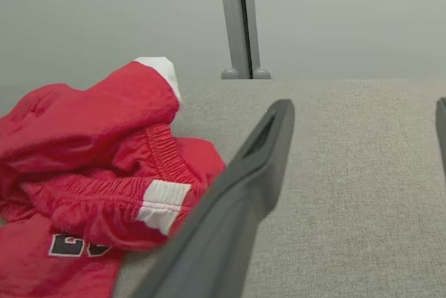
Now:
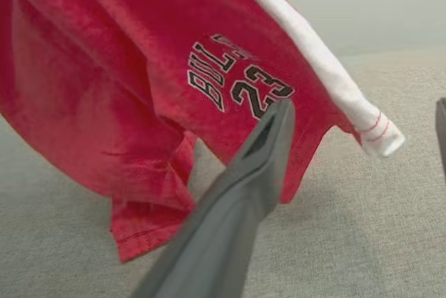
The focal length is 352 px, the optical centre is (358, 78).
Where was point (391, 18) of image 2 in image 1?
[420, 43]
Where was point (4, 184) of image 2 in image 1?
hidden
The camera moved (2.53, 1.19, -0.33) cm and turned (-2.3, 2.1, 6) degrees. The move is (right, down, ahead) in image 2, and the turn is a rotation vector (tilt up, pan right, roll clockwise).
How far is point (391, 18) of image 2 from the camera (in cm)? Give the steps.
Same point in image 1: (420, 43)
Lens distortion: small
Corrected for the turn = (420, 43) rotated by (2.3, -2.1, -6) degrees = (402, 23)
Disparity in x = 402 - 391 = 11 px
Pixels from centre = 402 - 358 = 44 px
Depth = (focal length * move right - pixels from centre * move ahead) / disparity = (352 * 2.53 - 44 * (-0.33)) / 11 = (890.56 - (-14.52)) / 11 = 905.08 / 11 = 82.3 cm
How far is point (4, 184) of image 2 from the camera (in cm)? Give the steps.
Same point in image 1: hidden, so can't triangulate
Depth by eye ~ 27.1 cm
